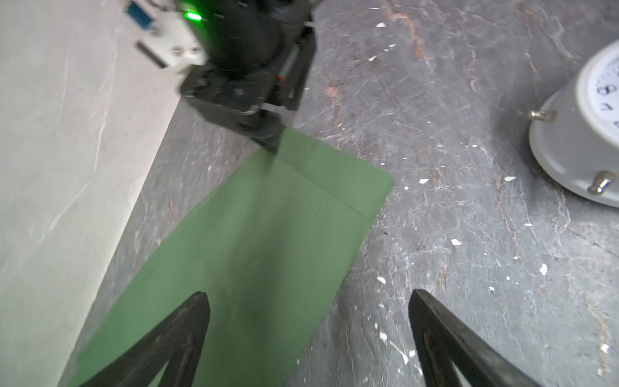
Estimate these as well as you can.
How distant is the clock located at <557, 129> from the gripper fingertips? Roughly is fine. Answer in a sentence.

The clock located at <557, 129> sits 18 centimeters from the gripper's fingertips.

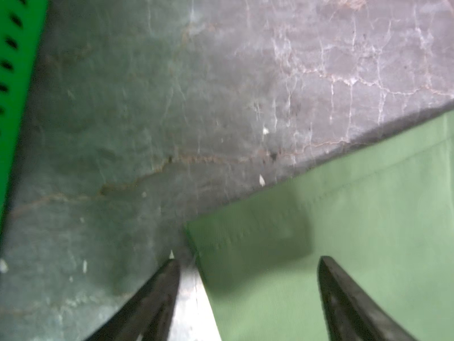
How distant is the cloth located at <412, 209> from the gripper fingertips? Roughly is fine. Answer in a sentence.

The cloth located at <412, 209> sits 10 centimeters from the gripper's fingertips.

